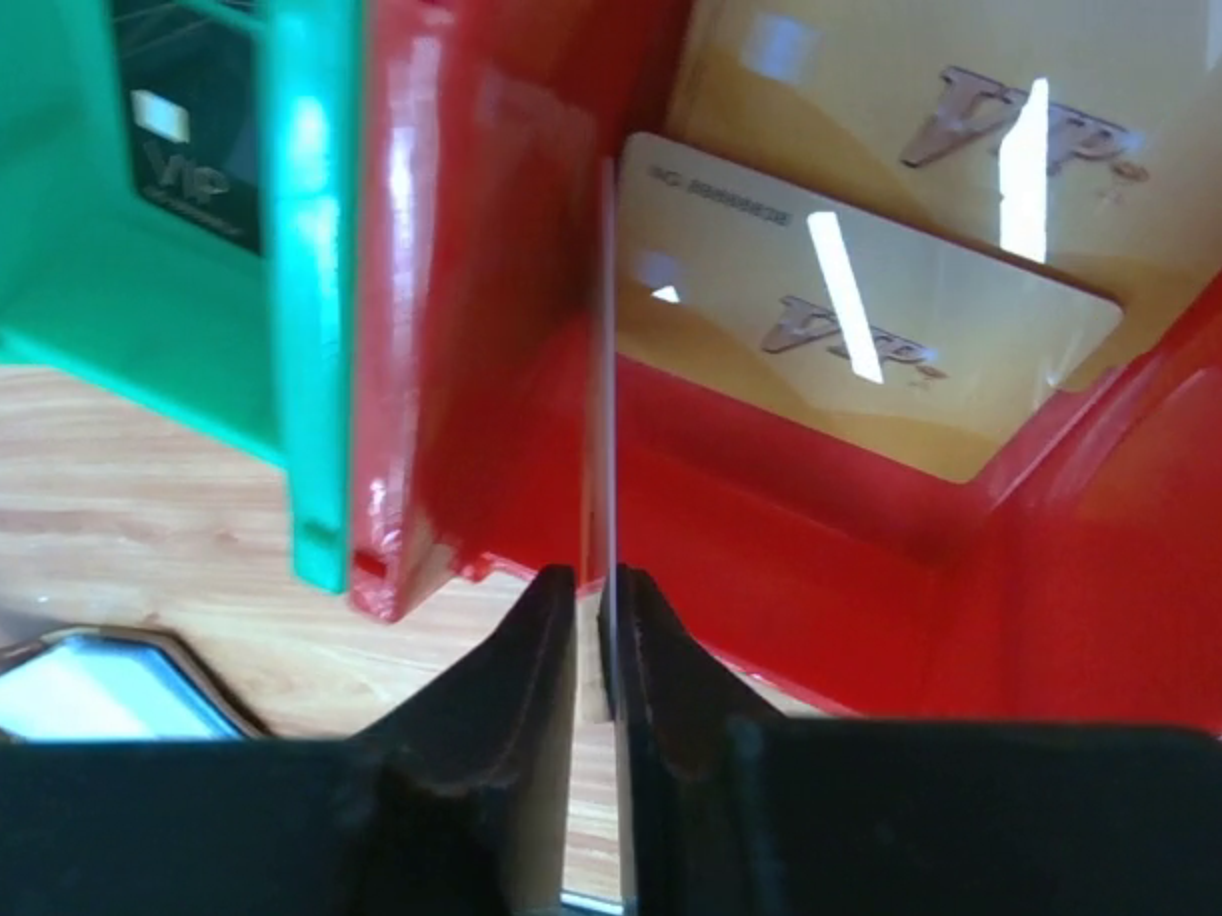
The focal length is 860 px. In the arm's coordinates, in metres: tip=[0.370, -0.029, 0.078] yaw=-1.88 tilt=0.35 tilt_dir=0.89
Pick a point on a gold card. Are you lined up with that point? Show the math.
Gold card: at (829, 315)
Where the gripper would land: (655, 382)
Error right in the image ≈ 0.034 m
Error up in the image ≈ 0.030 m
Image right, in the arm's axes = (cos(yaw), sin(yaw)) = (cos(-1.88), sin(-1.88)) = (-0.304, -0.953)
Image up, in the arm's axes = (-sin(yaw), cos(yaw)) = (0.953, -0.304)
Move = error right × image right + error up × image up = 0.034 × (-0.304, -0.953) + 0.030 × (0.953, -0.304) = (0.018, -0.042) m
Goal = tip + move = (0.370, -0.029) + (0.018, -0.042) = (0.388, -0.071) m
Length of the move = √(0.018² + (-0.042)²) = 0.046 m
Lined up (within 0.02 m)? 0.046 ≥ 0.02, so no
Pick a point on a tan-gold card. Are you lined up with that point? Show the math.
Tan-gold card: at (1147, 111)
Where the gripper would land: (655, 382)
Error right in the image ≈ 0.071 m
Error up in the image ≈ 0.071 m
Image right, in the arm's axes = (cos(yaw), sin(yaw)) = (cos(-1.88), sin(-1.88)) = (-0.304, -0.953)
Image up, in the arm's axes = (-sin(yaw), cos(yaw)) = (0.953, -0.304)
Move = error right × image right + error up × image up = 0.071 × (-0.304, -0.953) + 0.071 × (0.953, -0.304) = (0.046, -0.089) m
Goal = tip + move = (0.370, -0.029) + (0.046, -0.089) = (0.416, -0.118) m
Length of the move = √(0.046² + (-0.089)²) = 0.100 m
Lined up (within 0.02 m)? 0.100 ≥ 0.02, so no
